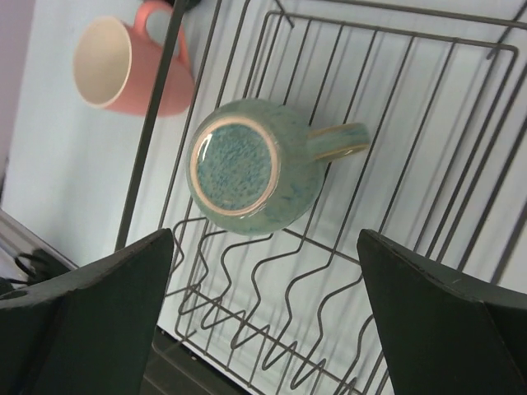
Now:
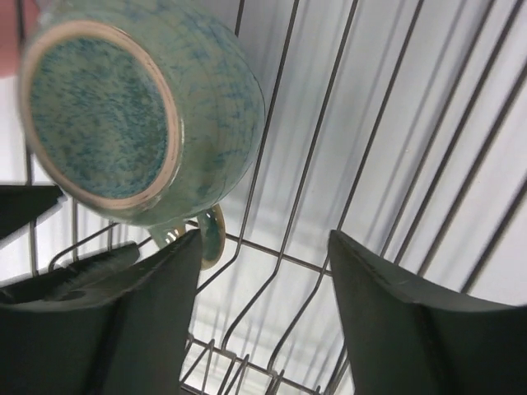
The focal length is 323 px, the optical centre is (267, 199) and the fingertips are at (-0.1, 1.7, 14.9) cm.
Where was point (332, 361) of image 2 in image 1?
[369, 364]
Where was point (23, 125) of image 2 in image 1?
[188, 166]
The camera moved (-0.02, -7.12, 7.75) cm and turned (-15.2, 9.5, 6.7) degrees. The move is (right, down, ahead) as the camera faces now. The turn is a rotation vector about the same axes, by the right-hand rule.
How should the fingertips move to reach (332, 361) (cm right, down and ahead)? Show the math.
Same point in image 1: (369, 364)
Lens distortion: small
Without the rotation = (369, 364) rotated by (15.2, -9.5, -6.7) degrees = (318, 255)
Shift in y = 255 − 361 = -106 px
Pixels from centre = 255 − 199 = 56 px
Depth = (focal length × move down − pixels from centre × move ahead) ÷ shift = (323 × (-7.12) − 56 × 7.75) ÷ (-106) = (-2299.76 − 434) ÷ (-106) = -2733.76 ÷ (-106) = 25.8 cm
Right of the camera ≈ 5.2 cm
Down from the camera ≈ 13.1 cm
From the fingertips = (right, down, depth) − fingertips = (5.2, 13.1, 25.8) − (-0.1, 1.7, 14.9) = (5.3, 11.4, 10.9) cm
Between the fingers? no
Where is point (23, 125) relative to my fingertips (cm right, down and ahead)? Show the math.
Same point in image 1: (188, 166)
Lens distortion: small
Without the rotation = (188, 166) rotated by (15.2, -9.5, -6.7) degrees = (112, 84)
Shift in x = 112 − 23 = 89 px
Pixels from centre = 112 − 267 = -155 px
Depth = (focal length × move right − pixels from centre × move ahead) ÷ shift = (323 × (-0.02) − (-155) × 7.75) ÷ 89 = (-6.46 − (-1201.25)) ÷ 89 = 1194.79 ÷ 89 = 13.4 cm
Right of the camera ≈ -10.3 cm
Down from the camera ≈ -3.1 cm
From the fingertips = (right, down, depth) − fingertips = (-10.3, -3.1, 13.4) − (-0.1, 1.7, 14.9) = (-10.2, -4.8, -1.5) cm
Between the fingers? no
